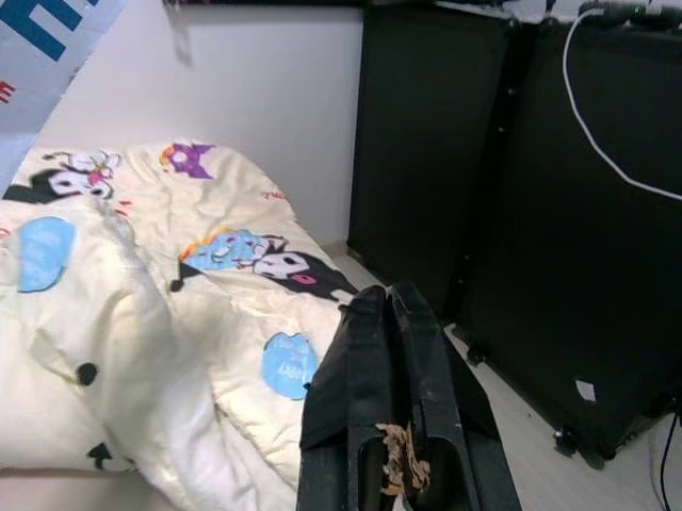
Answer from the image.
* **the point at (539, 475) depth from viewpoint:** 92 centimeters.
* **the point at (152, 472) ↔ the point at (539, 475) distance:** 86 centimeters.
* **closer to camera (the point at (532, 134) vs the point at (378, 367)):** The point at (378, 367).
* **Euclidean the point at (184, 450)–the point at (481, 104):** 84 centimeters.
* **depth at the point at (184, 450):** 38 centimeters.
* **distance from camera to the point at (566, 43):** 77 centimeters.
* **the point at (152, 472) camera depth:** 36 centimeters.
